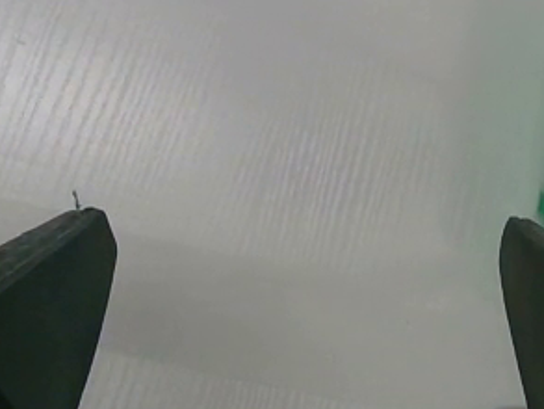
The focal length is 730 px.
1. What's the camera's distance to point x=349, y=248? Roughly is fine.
13 in
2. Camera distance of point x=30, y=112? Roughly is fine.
12 in
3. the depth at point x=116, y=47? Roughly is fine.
12 in
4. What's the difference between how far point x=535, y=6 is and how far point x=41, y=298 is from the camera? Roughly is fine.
10 in
